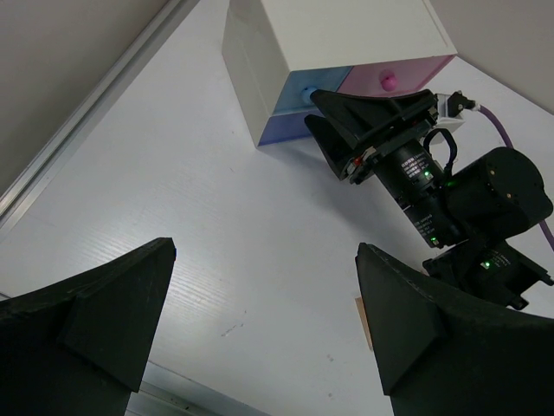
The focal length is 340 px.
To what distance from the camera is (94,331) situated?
0.288 ft

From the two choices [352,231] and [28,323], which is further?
[352,231]

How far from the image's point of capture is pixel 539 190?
0.948 feet

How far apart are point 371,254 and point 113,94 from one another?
438mm

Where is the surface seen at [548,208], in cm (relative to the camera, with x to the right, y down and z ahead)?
(23.0, -0.2, 28.5)

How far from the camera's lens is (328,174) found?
489mm

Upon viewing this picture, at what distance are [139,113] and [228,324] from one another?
0.29 meters

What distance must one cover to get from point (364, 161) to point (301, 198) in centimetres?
13.7

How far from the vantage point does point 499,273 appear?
305 mm

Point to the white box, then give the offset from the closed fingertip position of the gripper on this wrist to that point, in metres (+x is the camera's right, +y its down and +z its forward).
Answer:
(329, 44), offset (0.060, -0.189, 0.200)

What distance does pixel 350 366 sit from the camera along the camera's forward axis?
412 millimetres

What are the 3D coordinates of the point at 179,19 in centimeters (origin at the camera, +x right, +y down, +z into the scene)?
(-14.8, -29.0, 51.1)

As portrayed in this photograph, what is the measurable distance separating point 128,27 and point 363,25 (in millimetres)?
329

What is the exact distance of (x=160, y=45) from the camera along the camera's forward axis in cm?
48.5

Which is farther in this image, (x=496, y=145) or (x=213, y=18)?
(x=496, y=145)

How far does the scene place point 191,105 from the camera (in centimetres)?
46.7

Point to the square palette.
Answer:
[363,323]

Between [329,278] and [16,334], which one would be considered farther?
[329,278]

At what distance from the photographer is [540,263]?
545mm
